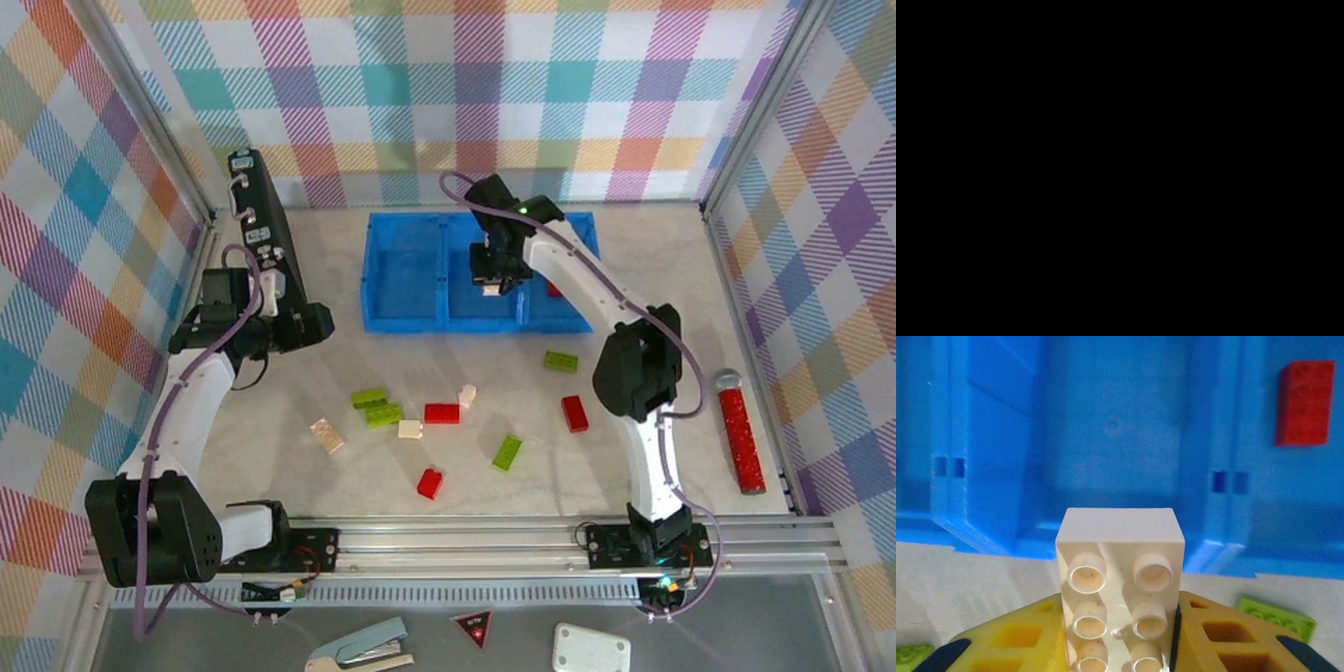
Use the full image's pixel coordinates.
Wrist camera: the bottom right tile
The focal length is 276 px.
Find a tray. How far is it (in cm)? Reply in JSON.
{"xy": [1113, 428], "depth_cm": 25.0}
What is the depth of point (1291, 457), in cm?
23.6
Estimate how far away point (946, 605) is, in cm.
28.8
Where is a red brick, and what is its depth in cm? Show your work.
Position in the image: (1305, 402)
Edges: (1302, 446), (1308, 360)
Size in the image = √((1308 - 1302)² + (446 - 360)²) = 86 px
Actual size ≈ 6.3 cm
Depth = focal length · actual size / size in the image = 276 · 6.3 / 86 = 20.2 cm
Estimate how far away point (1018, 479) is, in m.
0.213
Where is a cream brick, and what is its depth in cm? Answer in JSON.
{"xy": [1120, 575], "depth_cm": 7.1}
